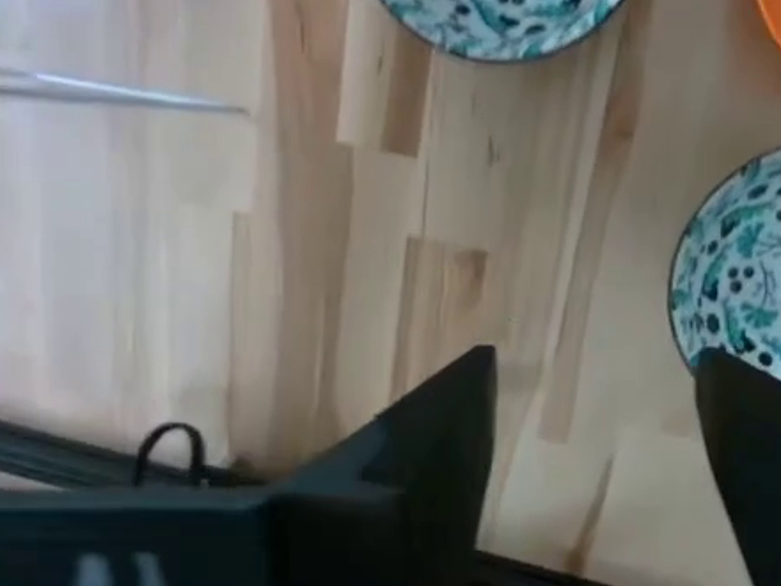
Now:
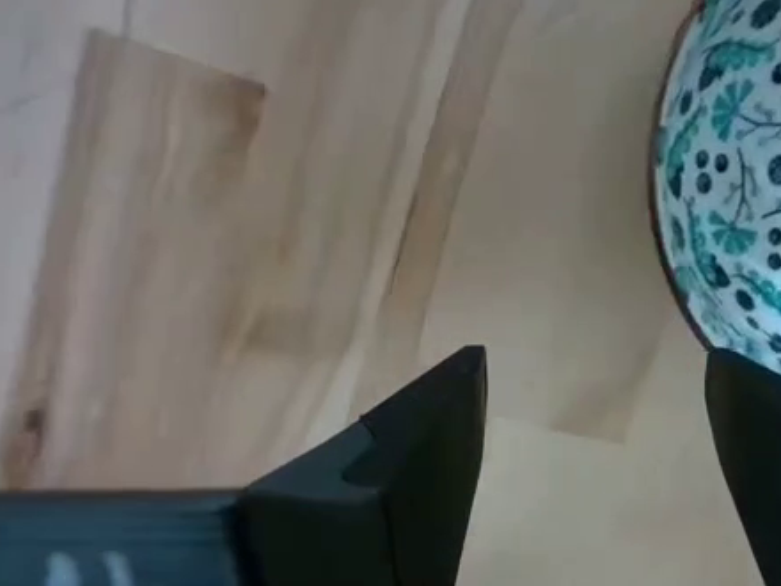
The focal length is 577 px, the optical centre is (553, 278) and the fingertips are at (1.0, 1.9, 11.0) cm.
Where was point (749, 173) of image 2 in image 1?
[770, 275]
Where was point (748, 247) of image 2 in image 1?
[771, 322]
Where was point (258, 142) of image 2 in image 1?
[486, 281]
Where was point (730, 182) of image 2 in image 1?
[756, 282]
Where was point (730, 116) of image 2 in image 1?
[751, 243]
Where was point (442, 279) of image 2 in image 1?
[587, 345]
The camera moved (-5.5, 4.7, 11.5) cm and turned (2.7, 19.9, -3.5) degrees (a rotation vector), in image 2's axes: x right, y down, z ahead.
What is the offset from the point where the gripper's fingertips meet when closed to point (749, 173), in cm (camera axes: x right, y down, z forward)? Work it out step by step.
Same point in image 1: (770, 275)
Lens distortion: small
Without the rotation = (770, 275) rotated by (-2.7, -19.9, 3.5) degrees = (559, 308)
Parallax in x = 559 - 749 = -190 px
Pixels from centre = 559 - 553 = 6 px
Depth = (focal length * move right - pixels from centre * move ahead) / parallax = (577 * (-5.5) - 6 * 11.5) / (-190) = (-3173.5 - 69) / (-190) = -3242.5 / (-190) = 17.1 cm
Right of the camera = (x - centre x) * depth / focal length = (749 - 553) * 17.1 / 577 = 5.8 cm
Down from the camera = (y - centre y) * depth / focal length = (173 - 278) * 17.1 / 577 = -3.1 cm
From the fingertips = (right, down, depth) - fingertips = (5.8, -3.1, 17.1) - (1.0, 1.9, 11.0) = (4.8, -5.0, 6.1) cm
Between the fingers? no
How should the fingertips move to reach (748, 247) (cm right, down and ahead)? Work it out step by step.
Same point in image 1: (771, 322)
Lens distortion: small
Without the rotation = (771, 322) rotated by (-2.7, -19.9, 3.5) degrees = (558, 353)
Parallax in x = 558 - 748 = -190 px
Pixels from centre = 558 - 553 = 5 px
Depth = (focal length * move right - pixels from centre * move ahead) / parallax = (577 * (-5.5) - 5 * 11.5) / (-190) = (-3173.5 - 57.5) / (-190) = -3231 / (-190) = 17.0 cm
Right of the camera = (x - centre x) * depth / focal length = (748 - 553) * 17.0 / 577 = 5.7 cm
Down from the camera = (y - centre y) * depth / focal length = (247 - 278) * 17.0 / 577 = -0.9 cm
From the fingertips = (right, down, depth) - fingertips = (5.7, -0.9, 17.0) - (1.0, 1.9, 11.0) = (4.7, -2.8, 6.0) cm
Between the fingers? no
